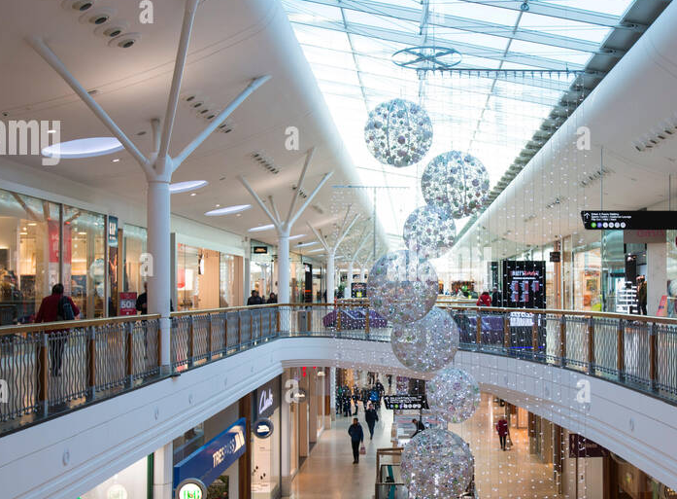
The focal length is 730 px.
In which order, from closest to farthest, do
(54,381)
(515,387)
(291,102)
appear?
(54,381), (515,387), (291,102)

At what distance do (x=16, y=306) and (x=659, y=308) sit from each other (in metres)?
17.4

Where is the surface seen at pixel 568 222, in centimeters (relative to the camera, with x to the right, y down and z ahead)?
(892, -107, 2764)

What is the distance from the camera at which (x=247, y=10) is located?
11.2 metres

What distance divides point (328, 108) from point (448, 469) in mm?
13490

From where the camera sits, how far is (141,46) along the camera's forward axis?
10690 millimetres

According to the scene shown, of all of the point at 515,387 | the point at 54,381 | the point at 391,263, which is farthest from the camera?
the point at 515,387

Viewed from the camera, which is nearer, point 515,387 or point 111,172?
point 515,387

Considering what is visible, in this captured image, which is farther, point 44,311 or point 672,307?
point 672,307

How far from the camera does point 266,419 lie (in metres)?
20.0

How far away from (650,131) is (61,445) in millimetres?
11784

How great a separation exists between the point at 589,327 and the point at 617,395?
162cm

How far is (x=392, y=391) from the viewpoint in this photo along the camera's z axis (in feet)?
128

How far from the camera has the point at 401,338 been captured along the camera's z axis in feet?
30.5

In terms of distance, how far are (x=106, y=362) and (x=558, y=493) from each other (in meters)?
17.1

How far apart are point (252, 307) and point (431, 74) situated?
6.57 metres

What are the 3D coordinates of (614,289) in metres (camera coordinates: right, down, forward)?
(10.38, 1.47, 26.46)

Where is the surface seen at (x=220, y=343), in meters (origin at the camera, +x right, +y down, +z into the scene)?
(-2.20, 1.81, 14.21)

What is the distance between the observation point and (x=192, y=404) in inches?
472

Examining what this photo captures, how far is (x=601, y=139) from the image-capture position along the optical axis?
15.7m

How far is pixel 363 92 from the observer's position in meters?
19.7

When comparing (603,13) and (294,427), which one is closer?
(603,13)

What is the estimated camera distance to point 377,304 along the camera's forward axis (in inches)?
363
